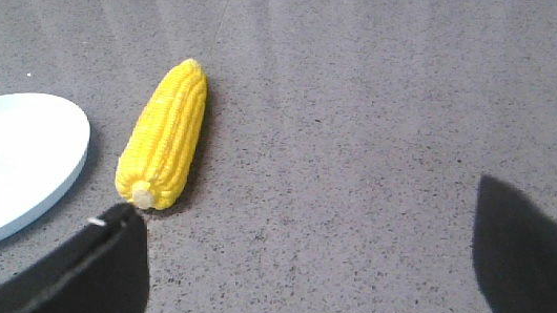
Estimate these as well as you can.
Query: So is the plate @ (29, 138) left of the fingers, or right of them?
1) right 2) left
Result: 2
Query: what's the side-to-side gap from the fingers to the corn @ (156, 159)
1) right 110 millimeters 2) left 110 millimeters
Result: 2
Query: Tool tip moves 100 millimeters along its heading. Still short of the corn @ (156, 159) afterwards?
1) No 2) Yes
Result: 2
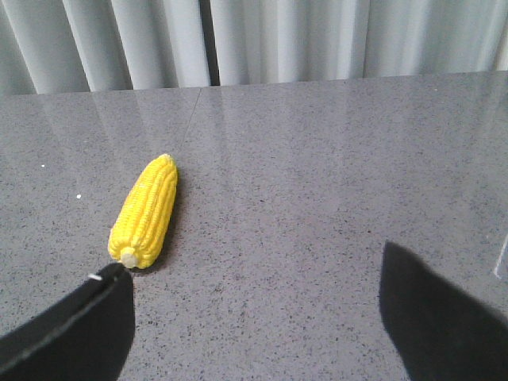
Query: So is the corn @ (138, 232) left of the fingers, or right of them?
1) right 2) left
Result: 2
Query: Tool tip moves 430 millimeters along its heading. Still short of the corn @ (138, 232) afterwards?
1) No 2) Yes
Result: 1
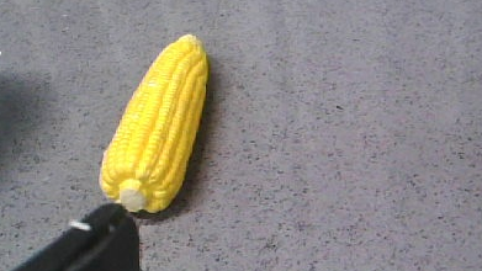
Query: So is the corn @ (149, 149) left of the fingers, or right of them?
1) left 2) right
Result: 1
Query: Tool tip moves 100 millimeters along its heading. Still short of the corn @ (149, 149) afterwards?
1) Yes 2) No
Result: 1
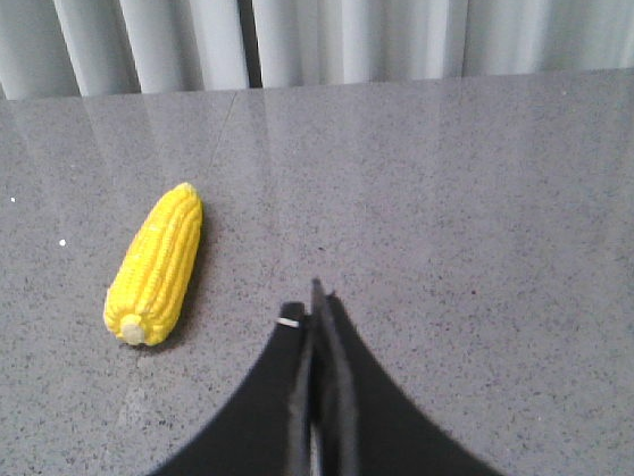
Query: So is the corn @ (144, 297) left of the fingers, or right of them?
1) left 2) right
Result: 1
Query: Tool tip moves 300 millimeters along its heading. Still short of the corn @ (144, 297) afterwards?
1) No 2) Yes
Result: 1
